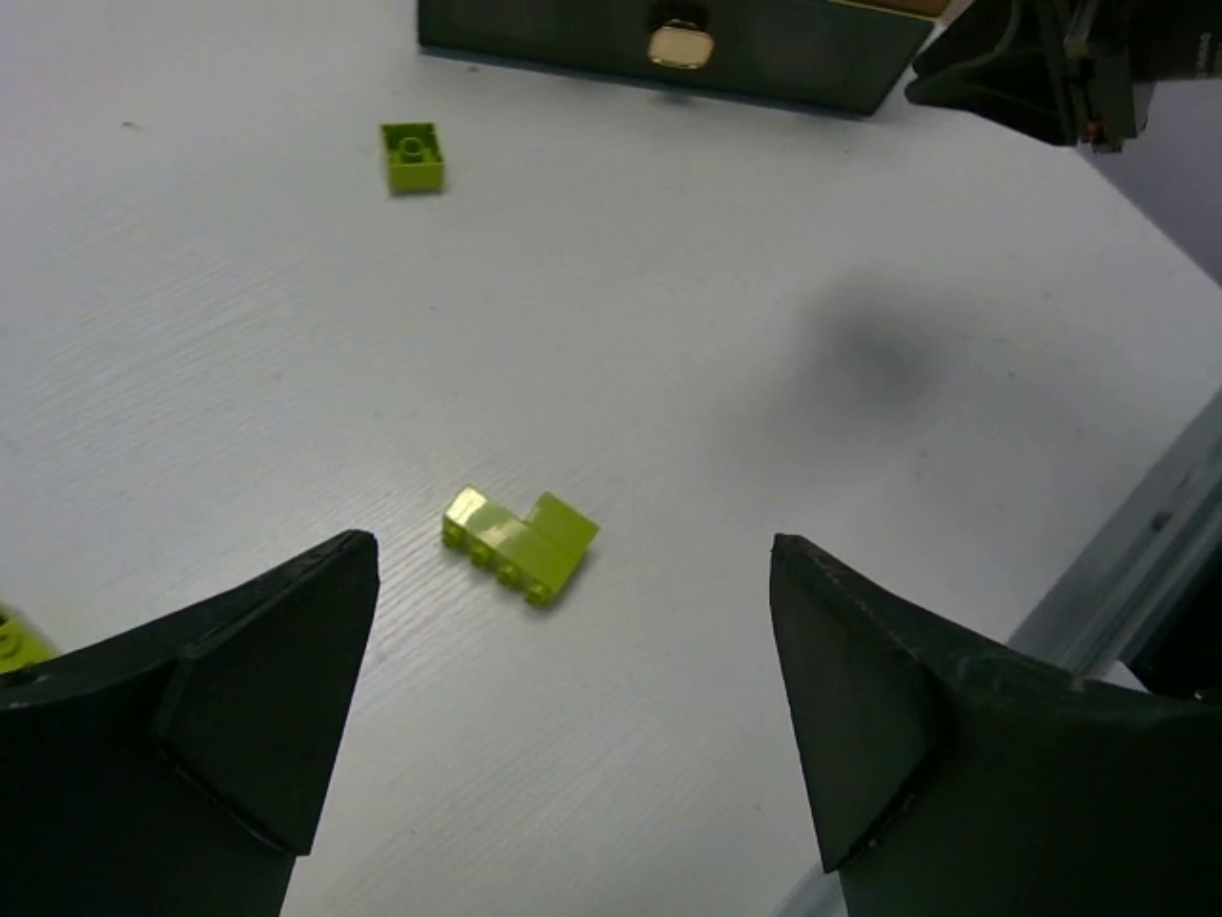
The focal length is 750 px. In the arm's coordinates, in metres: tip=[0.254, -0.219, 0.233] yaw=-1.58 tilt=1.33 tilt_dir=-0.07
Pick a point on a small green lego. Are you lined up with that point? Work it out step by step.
Small green lego: pixel (531, 553)
Where the gripper would land if lowered vertically: (473, 699)
Error right in the picture ≈ 0.019 m
Error up in the picture ≈ 0.062 m
Picture right, in the arm's axes = (cos(yaw), sin(yaw)) = (cos(-1.58), sin(-1.58)) = (-0.009, -1.000)
Picture up, in the arm's axes = (-sin(yaw), cos(yaw)) = (1.000, -0.009)
Move = error right × picture right + error up × picture up = 0.019 × (-0.009, -1.000) + 0.062 × (1.000, -0.009) = (0.062, -0.020) m
Goal = tip + move = (0.254, -0.219) + (0.062, -0.020) = (0.316, -0.239) m
Length of the move = √(0.062² + (-0.020)²) = 0.065 m
Lined up (within 0.02 m)? 0.065 ≥ 0.02, so no
